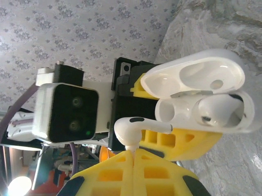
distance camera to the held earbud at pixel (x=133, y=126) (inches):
3.4
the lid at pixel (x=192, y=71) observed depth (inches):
3.2
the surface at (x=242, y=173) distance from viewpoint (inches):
10.0
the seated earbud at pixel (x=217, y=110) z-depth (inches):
3.1
